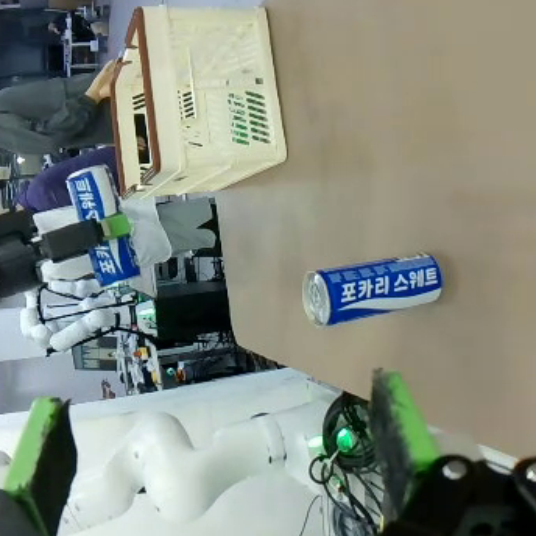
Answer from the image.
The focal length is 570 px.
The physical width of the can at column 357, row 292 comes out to 4.9 centimeters.
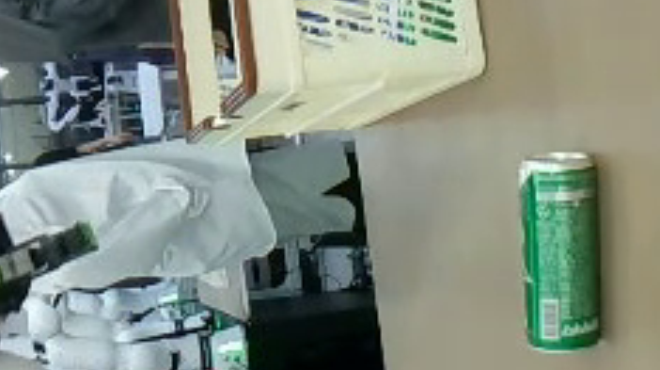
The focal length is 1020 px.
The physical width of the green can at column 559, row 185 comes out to 5.1 centimeters.
